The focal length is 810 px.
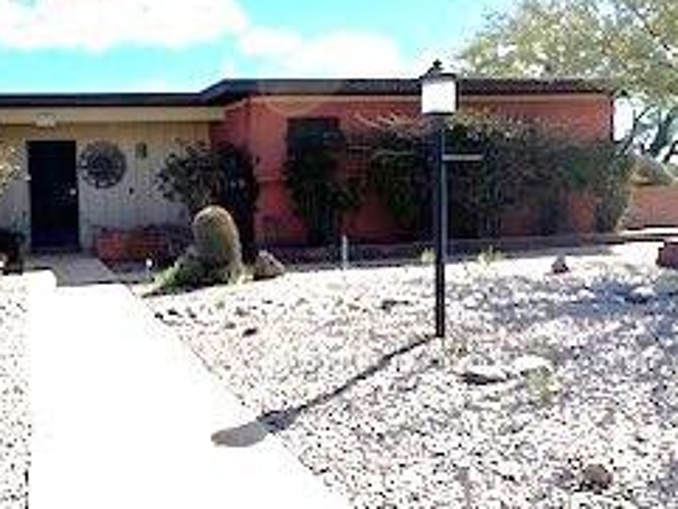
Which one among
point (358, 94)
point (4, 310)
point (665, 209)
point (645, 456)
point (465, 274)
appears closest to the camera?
point (645, 456)

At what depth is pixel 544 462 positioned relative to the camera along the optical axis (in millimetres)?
4279

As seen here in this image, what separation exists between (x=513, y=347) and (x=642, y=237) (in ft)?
30.7

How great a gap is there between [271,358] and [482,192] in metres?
8.41

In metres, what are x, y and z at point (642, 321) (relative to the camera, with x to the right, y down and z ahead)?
(2.45, 0.52, 7.60)

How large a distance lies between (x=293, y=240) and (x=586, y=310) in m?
6.35

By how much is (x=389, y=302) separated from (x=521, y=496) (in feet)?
15.2

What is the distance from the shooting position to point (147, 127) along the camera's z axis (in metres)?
14.4

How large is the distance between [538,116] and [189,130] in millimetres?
6125

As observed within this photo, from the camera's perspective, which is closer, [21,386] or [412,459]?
[412,459]

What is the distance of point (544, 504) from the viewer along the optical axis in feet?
12.4

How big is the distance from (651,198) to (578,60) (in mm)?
5553

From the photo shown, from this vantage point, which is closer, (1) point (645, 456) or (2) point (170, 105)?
(1) point (645, 456)

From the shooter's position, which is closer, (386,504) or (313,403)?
(386,504)

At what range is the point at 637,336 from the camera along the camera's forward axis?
7.07 m

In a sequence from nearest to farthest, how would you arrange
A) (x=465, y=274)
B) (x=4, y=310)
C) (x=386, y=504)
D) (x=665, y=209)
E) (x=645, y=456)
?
(x=386, y=504) → (x=645, y=456) → (x=4, y=310) → (x=465, y=274) → (x=665, y=209)

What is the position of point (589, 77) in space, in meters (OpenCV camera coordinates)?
(3.26, -2.45, 11.71)

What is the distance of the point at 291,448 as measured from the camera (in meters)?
4.40

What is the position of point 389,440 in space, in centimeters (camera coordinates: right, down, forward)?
(22, 97, 457)

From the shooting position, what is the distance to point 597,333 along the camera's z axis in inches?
282

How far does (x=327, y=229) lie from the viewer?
13637mm

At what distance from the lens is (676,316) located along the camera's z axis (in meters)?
7.84

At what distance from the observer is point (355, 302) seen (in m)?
8.58
